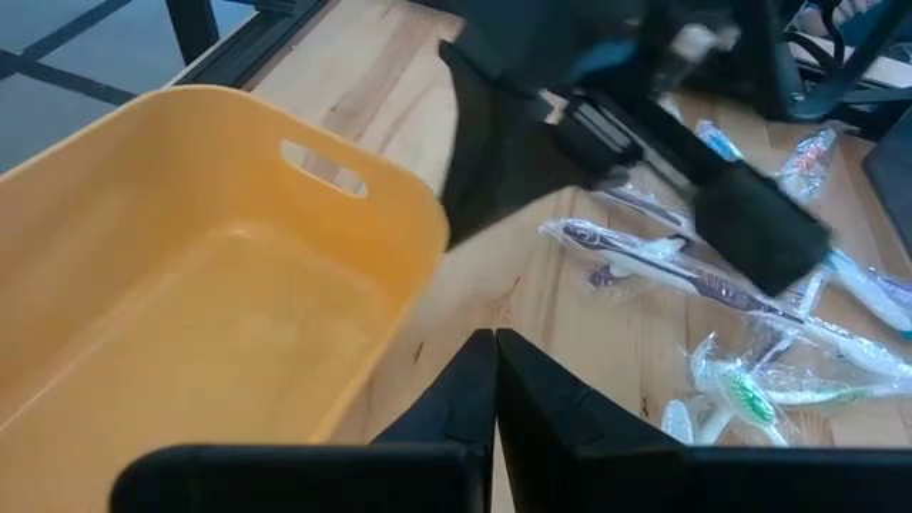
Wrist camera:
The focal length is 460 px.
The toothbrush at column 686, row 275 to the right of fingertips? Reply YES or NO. YES
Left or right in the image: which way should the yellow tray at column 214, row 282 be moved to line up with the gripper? Right
